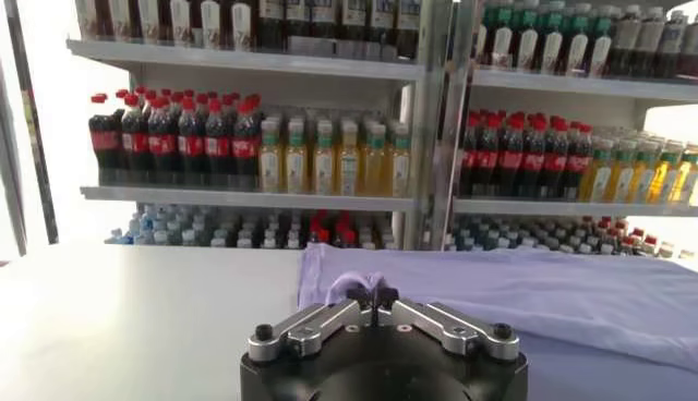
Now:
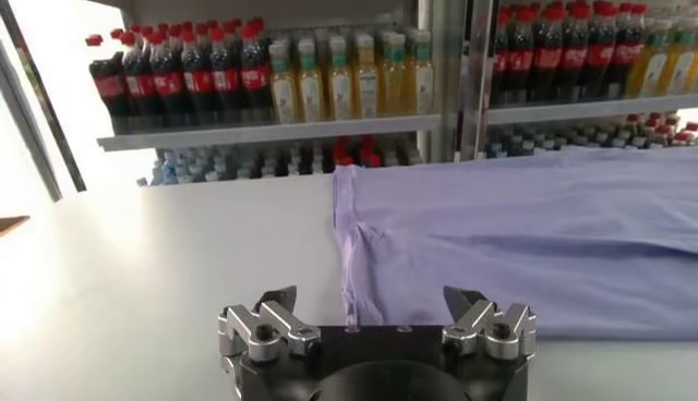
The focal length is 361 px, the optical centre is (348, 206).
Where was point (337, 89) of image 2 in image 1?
[320, 167]
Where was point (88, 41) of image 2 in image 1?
[93, 98]
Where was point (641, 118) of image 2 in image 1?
[595, 219]
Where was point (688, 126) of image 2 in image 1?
[635, 232]
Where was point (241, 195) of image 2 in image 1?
[214, 263]
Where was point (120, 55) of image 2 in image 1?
[121, 112]
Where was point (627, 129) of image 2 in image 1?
[583, 228]
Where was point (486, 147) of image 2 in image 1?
[455, 232]
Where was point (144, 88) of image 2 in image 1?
[137, 146]
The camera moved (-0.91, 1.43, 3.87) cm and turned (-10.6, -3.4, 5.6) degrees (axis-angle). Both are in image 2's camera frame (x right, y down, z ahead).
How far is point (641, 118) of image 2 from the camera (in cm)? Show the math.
Same point in image 1: (595, 219)
Lens distortion: small
With the camera's turn undone = (595, 219) rotated by (10.6, 3.4, -5.6) degrees = (629, 124)
Disparity in x = 629 − 641 = -12 px
Pixels from centre = 629 − 348 = 281 px
Depth = (focal length × move right − pixels from centre × move ahead) ÷ disparity = (361 × (-0.91) − 281 × 3.87) ÷ (-12) = (-328.51 − 1087.47) ÷ (-12) = -1415.98 ÷ (-12) = 118.0 cm
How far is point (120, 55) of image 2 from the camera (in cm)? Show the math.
Same point in image 1: (121, 112)
Lens distortion: small
With the camera's turn undone = (121, 112) rotated by (10.6, 3.4, -5.6) degrees = (126, 64)
Disparity in y = 64 − 55 = 9 px, too small to triangulate
Depth by eye ≈ 86.2 cm
